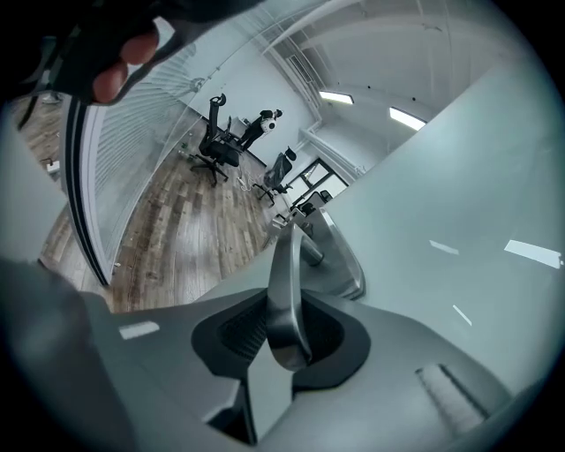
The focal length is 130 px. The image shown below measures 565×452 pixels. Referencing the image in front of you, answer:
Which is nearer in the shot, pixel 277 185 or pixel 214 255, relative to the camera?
pixel 214 255

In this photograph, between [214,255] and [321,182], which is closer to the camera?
[214,255]

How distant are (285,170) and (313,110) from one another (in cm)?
280.5

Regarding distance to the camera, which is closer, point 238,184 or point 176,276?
point 176,276

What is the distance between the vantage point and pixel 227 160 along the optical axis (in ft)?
5.05

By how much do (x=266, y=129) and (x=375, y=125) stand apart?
2616 millimetres

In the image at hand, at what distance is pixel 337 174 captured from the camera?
341.1 centimetres

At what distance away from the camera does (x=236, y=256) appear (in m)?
1.31

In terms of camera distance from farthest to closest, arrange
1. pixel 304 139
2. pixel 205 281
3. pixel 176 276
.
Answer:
1. pixel 304 139
2. pixel 205 281
3. pixel 176 276

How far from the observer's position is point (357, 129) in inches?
116.71

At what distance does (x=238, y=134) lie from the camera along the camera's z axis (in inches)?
125.68

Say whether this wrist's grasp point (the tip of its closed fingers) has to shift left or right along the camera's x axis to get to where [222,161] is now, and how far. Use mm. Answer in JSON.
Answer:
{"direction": "left", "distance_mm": 784}

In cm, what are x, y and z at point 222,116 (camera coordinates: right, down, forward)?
(-157.3, -274.5, 270.8)

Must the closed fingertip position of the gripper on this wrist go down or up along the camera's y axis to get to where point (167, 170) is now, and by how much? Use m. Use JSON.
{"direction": "up", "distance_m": 0.628}

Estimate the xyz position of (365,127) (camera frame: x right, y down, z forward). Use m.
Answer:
(2.114, -2.485, 2.721)

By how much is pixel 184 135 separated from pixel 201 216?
1776 mm

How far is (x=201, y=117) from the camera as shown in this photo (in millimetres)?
2583

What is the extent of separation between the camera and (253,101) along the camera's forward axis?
2718 millimetres

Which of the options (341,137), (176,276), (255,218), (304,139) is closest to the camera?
(176,276)

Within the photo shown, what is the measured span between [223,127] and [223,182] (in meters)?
2.24

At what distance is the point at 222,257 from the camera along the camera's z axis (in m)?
1.16

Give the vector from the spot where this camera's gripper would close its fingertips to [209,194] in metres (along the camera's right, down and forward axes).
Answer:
(-0.922, -0.403, 1.413)

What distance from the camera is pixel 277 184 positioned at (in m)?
2.48

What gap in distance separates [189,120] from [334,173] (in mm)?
3815

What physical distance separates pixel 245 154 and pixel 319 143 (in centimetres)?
213.5

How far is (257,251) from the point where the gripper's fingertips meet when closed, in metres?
1.58

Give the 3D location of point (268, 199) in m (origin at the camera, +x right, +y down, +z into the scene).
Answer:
(-0.342, -0.509, 2.943)
